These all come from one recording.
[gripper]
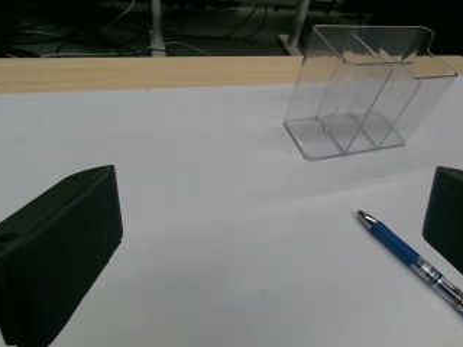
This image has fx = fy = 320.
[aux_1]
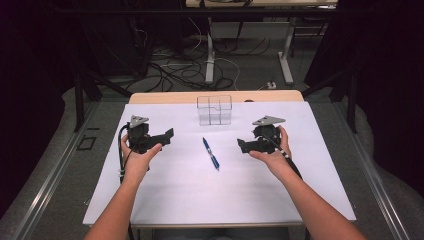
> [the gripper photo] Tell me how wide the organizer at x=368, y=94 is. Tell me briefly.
The organizer at x=368, y=94 is approximately 13.5 cm in width.
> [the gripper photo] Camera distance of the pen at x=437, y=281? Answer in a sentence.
The camera's distance to the pen at x=437, y=281 comes out to 22.7 cm.
